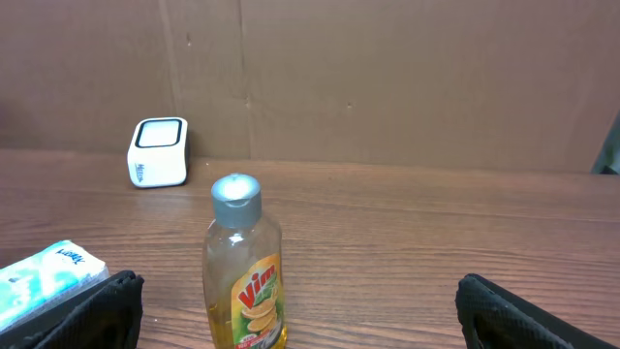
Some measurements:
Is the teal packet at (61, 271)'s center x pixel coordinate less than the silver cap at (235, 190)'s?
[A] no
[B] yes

B

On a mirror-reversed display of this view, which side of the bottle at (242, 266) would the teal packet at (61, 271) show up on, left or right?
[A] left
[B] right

B

